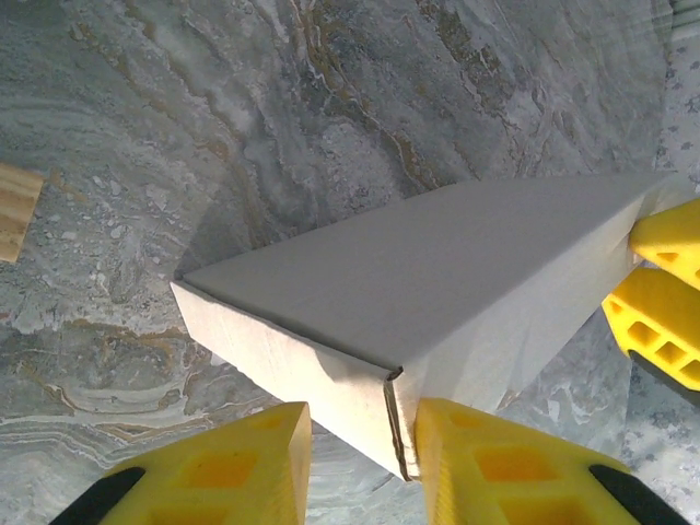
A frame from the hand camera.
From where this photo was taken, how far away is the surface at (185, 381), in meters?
0.189 meters

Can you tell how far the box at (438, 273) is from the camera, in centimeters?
12.8 centimeters

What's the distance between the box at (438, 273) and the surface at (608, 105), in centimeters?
42.8 centimeters

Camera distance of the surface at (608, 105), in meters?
0.442 meters

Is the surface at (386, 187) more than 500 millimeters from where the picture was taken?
Nope

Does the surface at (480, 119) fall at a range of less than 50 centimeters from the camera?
Yep

